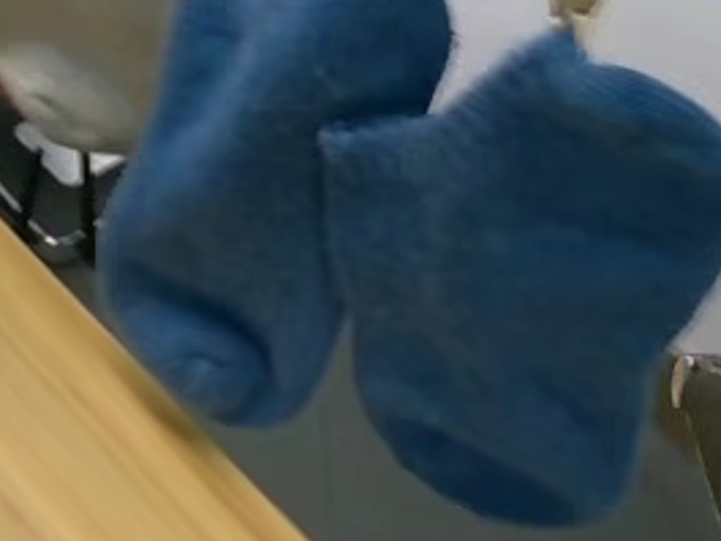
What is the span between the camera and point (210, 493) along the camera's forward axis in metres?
0.386

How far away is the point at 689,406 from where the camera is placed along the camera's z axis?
0.357 ft

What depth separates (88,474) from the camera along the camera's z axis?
1.251ft

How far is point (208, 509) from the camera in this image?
1.256 ft
